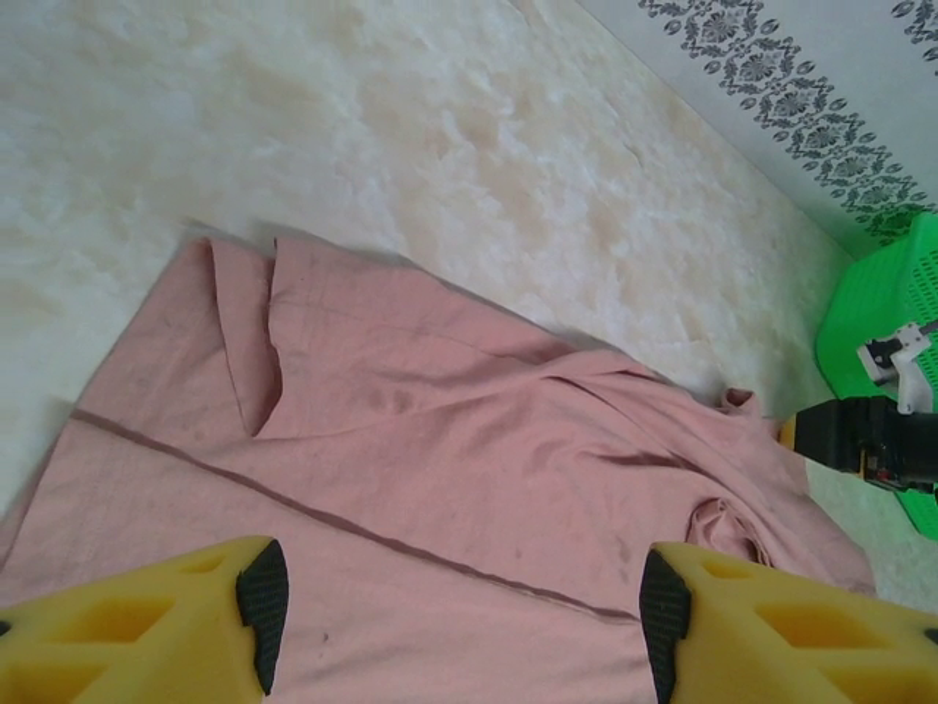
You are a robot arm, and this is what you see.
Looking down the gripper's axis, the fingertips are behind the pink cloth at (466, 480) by 206 mm.
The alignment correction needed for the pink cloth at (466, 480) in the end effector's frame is 2 mm to the right and 144 mm down.
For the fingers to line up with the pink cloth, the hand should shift 2 mm to the right.
